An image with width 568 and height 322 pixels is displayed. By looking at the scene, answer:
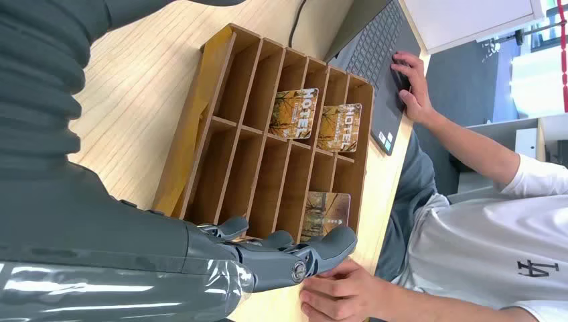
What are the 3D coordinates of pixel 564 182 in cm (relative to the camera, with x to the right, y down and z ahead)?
(63.1, 5.2, 66.9)

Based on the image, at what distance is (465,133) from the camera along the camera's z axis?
695 mm

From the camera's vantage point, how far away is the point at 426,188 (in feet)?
2.939

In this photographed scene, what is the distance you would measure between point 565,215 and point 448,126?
0.292 metres

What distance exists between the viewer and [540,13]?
606 mm

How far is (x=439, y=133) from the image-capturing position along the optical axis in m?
0.693

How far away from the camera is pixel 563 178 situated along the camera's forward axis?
671 millimetres

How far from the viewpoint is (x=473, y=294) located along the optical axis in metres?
0.689

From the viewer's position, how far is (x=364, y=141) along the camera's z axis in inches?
15.07

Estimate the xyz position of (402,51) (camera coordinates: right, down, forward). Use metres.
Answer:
(0.258, -0.235, 0.652)

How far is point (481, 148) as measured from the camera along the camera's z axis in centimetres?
69.6

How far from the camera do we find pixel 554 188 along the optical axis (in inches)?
26.55

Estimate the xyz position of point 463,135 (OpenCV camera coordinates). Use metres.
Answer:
(0.417, -0.056, 0.693)
